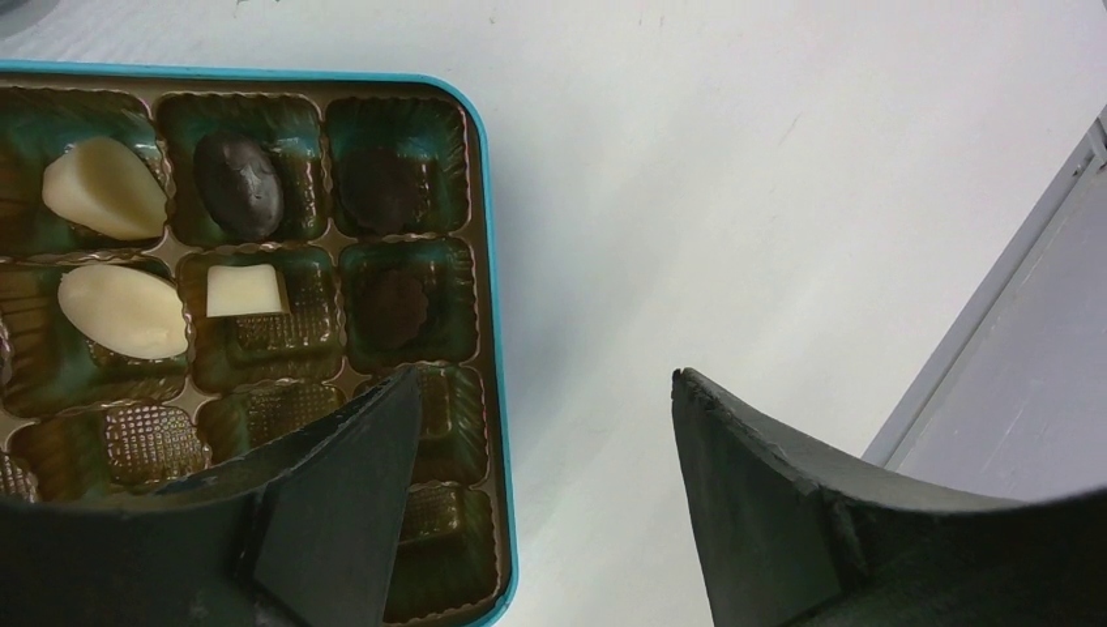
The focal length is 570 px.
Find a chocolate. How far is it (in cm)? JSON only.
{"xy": [233, 166], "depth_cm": 17.4}
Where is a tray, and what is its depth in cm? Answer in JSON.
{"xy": [120, 423], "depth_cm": 18.4}
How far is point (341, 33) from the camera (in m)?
0.21
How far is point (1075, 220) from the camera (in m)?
0.41
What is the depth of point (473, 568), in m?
0.21
